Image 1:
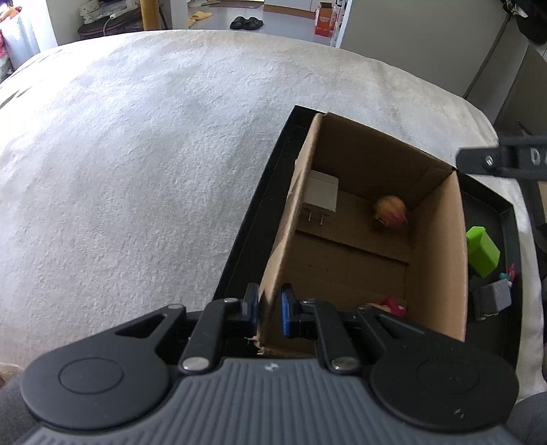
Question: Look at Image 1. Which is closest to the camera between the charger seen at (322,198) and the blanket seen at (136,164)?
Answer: charger

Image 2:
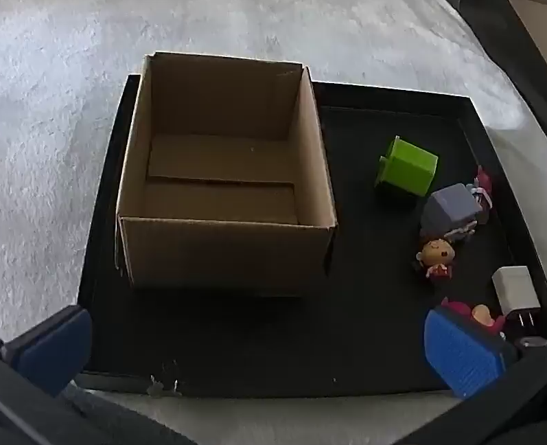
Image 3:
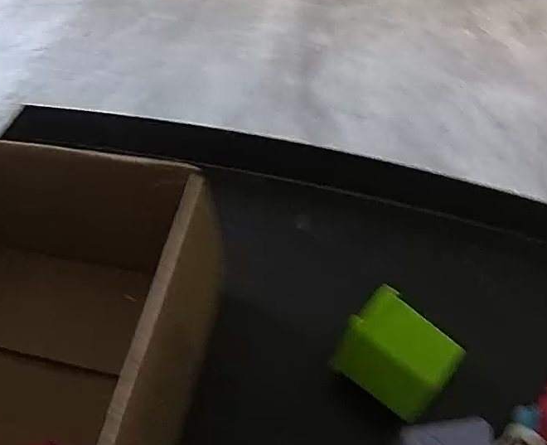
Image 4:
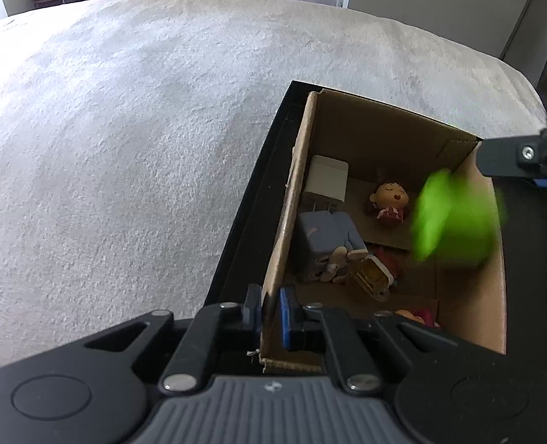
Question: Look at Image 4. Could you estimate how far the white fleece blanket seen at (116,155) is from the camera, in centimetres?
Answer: 30.1

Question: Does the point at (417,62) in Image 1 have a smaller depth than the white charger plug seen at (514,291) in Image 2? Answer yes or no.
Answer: No

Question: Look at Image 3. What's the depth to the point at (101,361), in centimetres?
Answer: 31.1

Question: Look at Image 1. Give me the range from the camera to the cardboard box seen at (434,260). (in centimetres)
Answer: 20.1

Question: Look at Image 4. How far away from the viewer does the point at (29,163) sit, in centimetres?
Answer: 29.5

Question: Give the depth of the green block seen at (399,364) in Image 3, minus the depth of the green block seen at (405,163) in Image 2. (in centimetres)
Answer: -18.8

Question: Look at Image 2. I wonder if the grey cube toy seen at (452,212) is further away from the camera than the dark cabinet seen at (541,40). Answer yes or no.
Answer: No

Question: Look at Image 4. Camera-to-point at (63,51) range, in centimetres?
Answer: 43.5

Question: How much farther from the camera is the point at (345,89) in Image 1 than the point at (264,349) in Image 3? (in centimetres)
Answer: 9.7

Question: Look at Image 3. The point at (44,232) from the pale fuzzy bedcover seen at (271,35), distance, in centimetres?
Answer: 29.7

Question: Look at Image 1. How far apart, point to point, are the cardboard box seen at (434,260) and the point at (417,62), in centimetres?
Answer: 156.0

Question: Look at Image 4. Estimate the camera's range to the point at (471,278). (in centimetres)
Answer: 19.2

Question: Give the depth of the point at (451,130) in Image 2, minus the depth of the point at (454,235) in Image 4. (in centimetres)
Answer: 39.0

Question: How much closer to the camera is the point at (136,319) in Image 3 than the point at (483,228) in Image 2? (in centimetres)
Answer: 15.9

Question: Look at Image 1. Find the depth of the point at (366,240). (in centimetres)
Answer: 25.0

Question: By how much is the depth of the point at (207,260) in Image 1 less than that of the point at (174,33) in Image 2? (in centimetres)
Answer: 43.4

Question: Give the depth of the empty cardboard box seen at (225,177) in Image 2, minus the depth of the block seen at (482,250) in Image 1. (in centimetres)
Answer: 24.6

